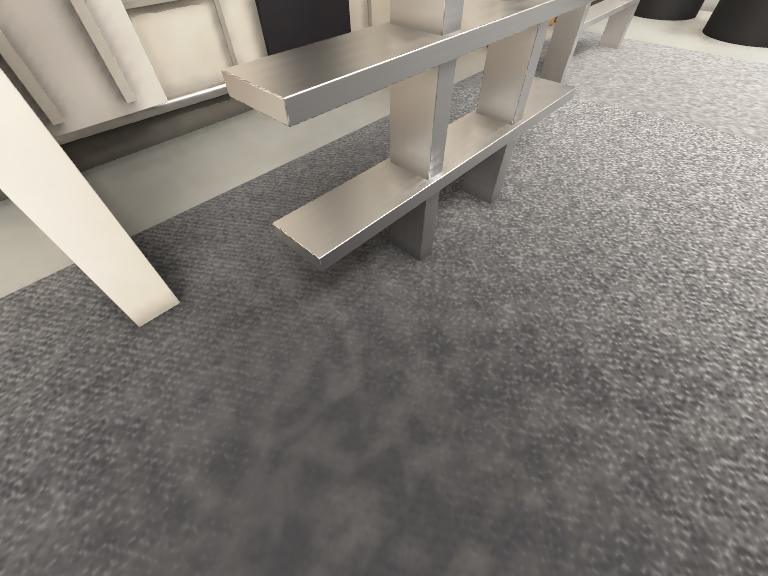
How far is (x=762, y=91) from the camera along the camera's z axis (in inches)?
44.92

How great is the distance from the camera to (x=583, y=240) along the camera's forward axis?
2.226ft

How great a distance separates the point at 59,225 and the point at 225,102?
0.838 meters

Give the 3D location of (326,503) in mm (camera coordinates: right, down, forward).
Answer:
(-67, 250, 395)

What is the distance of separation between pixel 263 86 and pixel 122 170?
869mm

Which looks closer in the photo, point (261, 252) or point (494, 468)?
point (494, 468)

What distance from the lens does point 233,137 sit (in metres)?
1.017

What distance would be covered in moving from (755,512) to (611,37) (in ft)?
5.808

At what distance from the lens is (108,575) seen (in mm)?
356

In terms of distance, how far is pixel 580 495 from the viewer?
1.301ft

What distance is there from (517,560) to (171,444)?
431 millimetres

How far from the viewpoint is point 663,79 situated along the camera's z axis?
4.007 feet

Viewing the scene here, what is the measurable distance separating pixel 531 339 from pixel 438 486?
0.261 meters

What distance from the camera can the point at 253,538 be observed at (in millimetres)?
374

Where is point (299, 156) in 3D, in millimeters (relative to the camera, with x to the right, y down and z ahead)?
(-234, -364, 940)

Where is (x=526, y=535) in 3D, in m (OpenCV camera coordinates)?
(0.156, 0.271, 0.373)

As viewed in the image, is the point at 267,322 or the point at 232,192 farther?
the point at 232,192

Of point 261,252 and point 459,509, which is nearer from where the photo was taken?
point 459,509

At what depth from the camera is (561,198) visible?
770 millimetres

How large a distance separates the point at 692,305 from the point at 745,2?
1.843 meters

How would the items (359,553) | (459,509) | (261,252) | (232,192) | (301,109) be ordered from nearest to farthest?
(301,109), (359,553), (459,509), (261,252), (232,192)

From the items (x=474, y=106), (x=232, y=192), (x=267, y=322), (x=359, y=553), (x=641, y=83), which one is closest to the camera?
(x=359, y=553)

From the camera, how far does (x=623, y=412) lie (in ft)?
1.502
